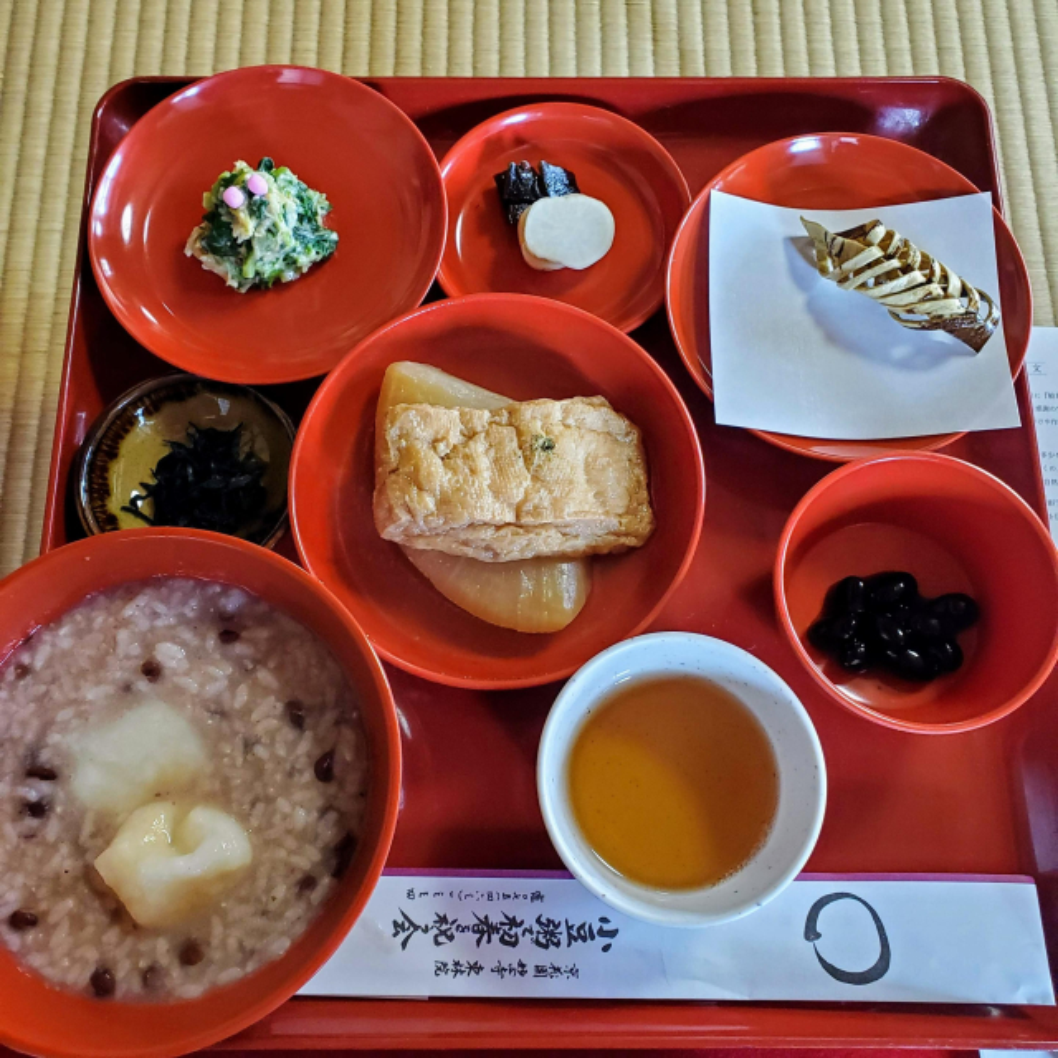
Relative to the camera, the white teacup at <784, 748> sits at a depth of 13.8 inches.
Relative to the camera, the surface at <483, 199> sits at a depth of 16.9 inches.
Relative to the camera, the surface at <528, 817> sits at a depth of 14.6 inches.
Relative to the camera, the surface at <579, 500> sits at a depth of 14.7 inches.
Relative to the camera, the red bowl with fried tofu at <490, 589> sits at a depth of 14.9 inches.
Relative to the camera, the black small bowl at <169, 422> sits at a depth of 15.6 inches.
